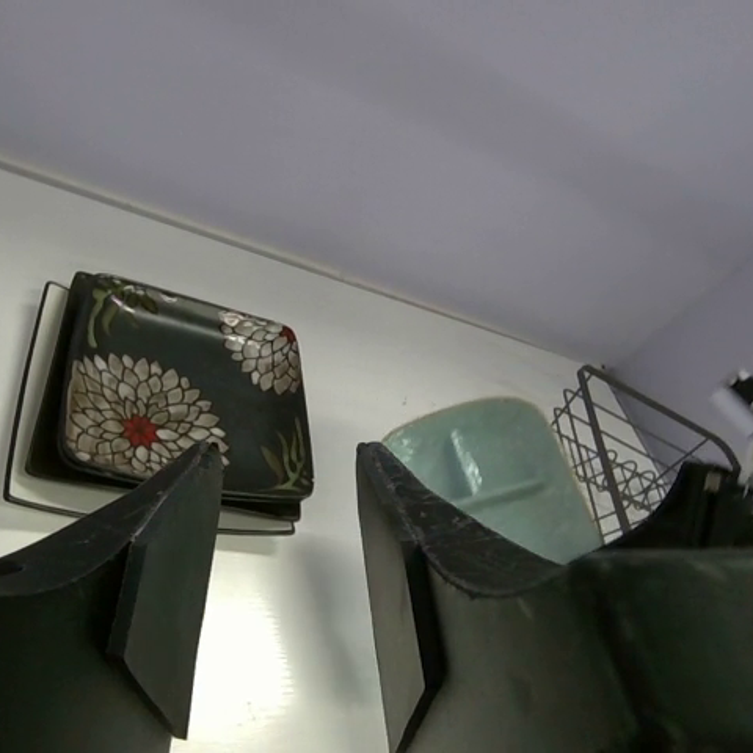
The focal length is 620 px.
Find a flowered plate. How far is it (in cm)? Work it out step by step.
Position in the image: (168, 372)
Edge pixels: (64, 369), (304, 409)
Apparent size = sqrt((304 - 64)^2 + (409 - 369)^2) = 243 px
Real size ≈ 19.3 cm
Distance from the camera = focal length * real size / apparent size = 620 * 19.3 / 243 = 49.2 cm
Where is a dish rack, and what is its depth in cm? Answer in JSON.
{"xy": [625, 443], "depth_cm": 87.9}
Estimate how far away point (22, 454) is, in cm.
40.9
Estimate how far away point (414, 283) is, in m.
0.864
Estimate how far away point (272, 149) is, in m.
0.686
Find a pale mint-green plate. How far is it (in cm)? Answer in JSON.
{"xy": [488, 455], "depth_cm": 44.8}
